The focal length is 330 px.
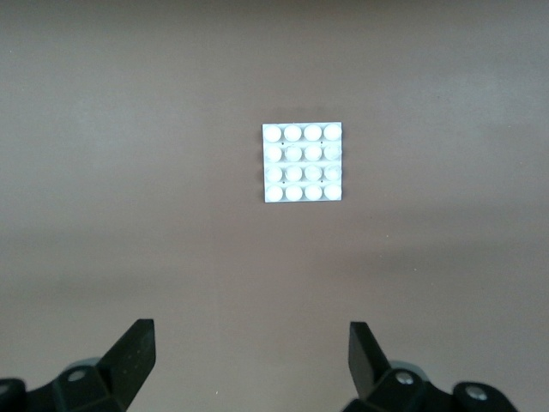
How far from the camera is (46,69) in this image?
1.721 ft

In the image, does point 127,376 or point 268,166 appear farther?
point 268,166

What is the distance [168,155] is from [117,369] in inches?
18.52

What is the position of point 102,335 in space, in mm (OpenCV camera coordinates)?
(-317, 232, 598)

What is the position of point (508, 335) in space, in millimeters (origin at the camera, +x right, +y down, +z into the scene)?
(421, 232, 597)

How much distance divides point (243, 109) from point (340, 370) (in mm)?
495

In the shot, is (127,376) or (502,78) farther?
(502,78)

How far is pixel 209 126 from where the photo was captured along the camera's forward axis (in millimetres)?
539

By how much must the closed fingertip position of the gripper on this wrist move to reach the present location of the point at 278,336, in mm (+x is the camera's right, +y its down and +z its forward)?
(14, 174, 435)

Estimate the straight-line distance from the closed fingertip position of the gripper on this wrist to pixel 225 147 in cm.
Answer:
41.9

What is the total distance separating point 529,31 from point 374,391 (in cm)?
64.7

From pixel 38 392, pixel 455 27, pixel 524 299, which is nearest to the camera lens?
pixel 38 392

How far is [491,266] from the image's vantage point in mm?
577

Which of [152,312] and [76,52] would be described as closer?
[76,52]

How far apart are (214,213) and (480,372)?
56.8cm

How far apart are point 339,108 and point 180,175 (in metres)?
0.282

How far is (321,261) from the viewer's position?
1.890 feet

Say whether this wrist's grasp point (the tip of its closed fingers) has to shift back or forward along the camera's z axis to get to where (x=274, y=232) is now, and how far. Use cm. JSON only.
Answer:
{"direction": "forward", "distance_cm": 40.4}

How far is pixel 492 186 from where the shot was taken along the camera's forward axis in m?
0.555

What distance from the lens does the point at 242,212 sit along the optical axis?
22.15 inches

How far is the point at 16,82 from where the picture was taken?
20.78 inches

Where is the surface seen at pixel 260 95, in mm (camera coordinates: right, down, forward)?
(-26, -179, 532)

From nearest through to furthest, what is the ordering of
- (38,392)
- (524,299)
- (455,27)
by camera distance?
(38,392)
(455,27)
(524,299)

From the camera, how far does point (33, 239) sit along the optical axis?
569 millimetres

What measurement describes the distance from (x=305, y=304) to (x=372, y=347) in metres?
0.482

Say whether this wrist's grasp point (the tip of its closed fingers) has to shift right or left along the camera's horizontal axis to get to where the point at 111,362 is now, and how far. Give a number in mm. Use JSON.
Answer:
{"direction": "left", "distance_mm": 46}

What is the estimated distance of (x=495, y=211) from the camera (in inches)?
22.11
